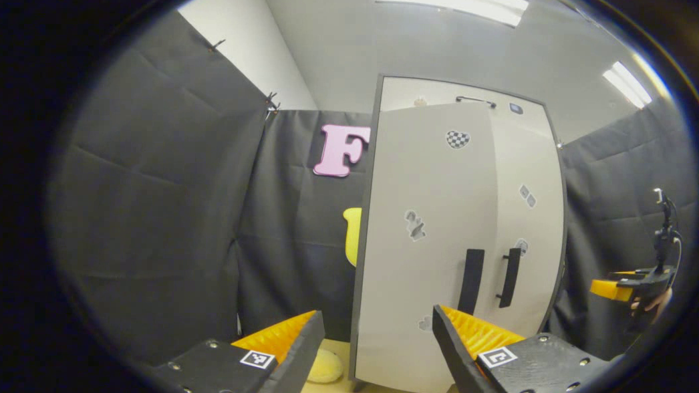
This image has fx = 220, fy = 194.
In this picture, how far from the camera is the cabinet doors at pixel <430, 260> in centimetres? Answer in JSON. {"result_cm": 37.8}
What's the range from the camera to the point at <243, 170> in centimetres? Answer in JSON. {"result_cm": 102.2}
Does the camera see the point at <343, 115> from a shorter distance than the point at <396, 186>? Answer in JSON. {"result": false}
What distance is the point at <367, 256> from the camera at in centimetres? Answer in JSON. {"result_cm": 45.0}
